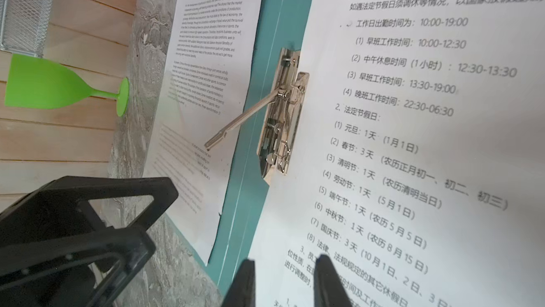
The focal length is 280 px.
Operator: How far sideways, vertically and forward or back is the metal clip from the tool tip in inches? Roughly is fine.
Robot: Right by 0 inches, up by 0 inches and forward by 5 inches
